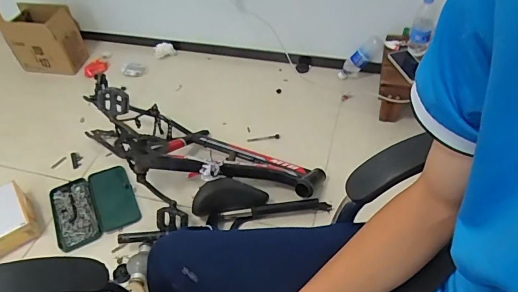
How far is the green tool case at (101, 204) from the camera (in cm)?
124.4
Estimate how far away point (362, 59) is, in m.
1.549
